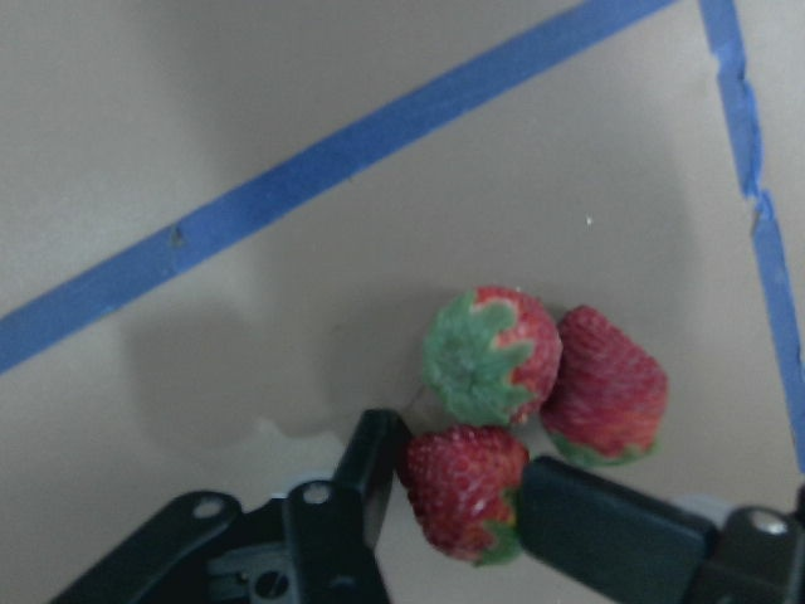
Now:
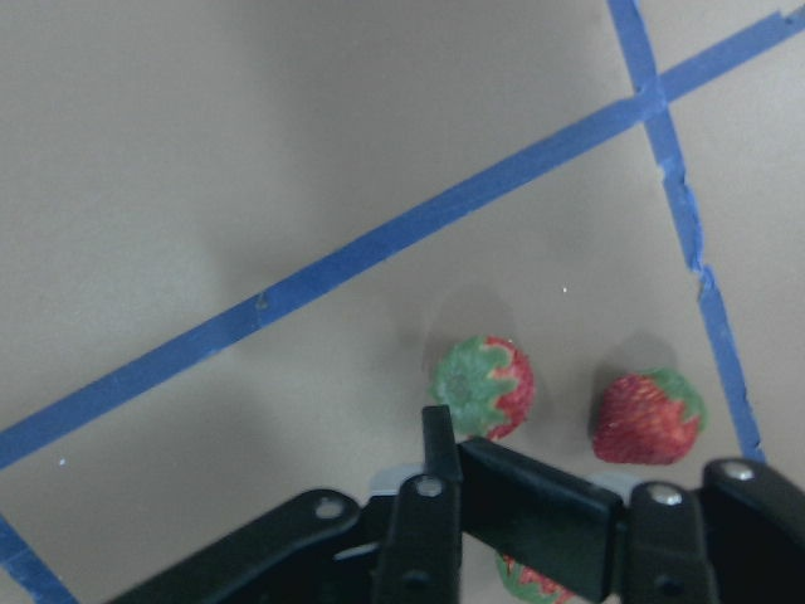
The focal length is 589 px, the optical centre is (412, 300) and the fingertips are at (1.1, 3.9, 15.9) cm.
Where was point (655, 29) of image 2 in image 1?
out of view
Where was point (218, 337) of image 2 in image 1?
[115, 288]
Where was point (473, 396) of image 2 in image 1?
[479, 376]
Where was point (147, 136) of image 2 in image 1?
out of view
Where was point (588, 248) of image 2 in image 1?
[619, 164]
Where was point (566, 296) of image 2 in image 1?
[589, 228]
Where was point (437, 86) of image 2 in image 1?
out of view
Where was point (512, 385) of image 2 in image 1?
[527, 350]
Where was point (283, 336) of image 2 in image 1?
[209, 286]
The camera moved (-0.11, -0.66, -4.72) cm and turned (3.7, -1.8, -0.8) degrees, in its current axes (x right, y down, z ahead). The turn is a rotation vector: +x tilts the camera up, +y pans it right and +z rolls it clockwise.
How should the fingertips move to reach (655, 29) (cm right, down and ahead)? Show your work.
Match in image 1: out of view, so can't triangulate
Estimated depth ≈ 18.4 cm
Right of the camera = (x − centre x) × depth / focal length = (655 − 412) × 18.4 / 589 = 7.6 cm
Down from the camera = (y − centre y) × depth / focal length = (29 − 300) × 18.4 / 589 = -8.5 cm
Offset = (right, down, depth) − fingertips = (7.6, -8.5, 18.4) − (1.1, 3.9, 15.9) = (6.5, -12.4, 2.5) cm
Would the fingertips close on that exact spot? no
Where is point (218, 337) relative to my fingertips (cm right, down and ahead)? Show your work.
Match in image 1: (115, 288)
Lens distortion: small
Corrected for the turn = (115, 288) rotated by (-3.7, 1.8, 0.8) degrees = (138, 322)
Shift in x = 138 − 218 = -80 px
Pixels from centre = 138 − 412 = -274 px
Depth = (focal length × move right − pixels from centre × move ahead) / shift = (589 × (-0.11) − (-274) × (-4.72)) / (-80) = (-64.79 − 1293.28) / (-80) = -1358.07 / (-80) = 17.0 cm
Right of the camera = (x − centre x) × depth / focal length = (218 − 412) × 17.0 / 589 = -5.6 cm
Down from the camera = (y − centre y) × depth / focal length = (337 − 300) × 17.0 / 589 = 1.1 cm
Offset = (right, down, depth) − fingertips = (-5.6, 1.1, 17.0) − (1.1, 3.9, 15.9) = (-6.7, -2.8, 1.1) cm
Would the fingertips close on that exact spot? no
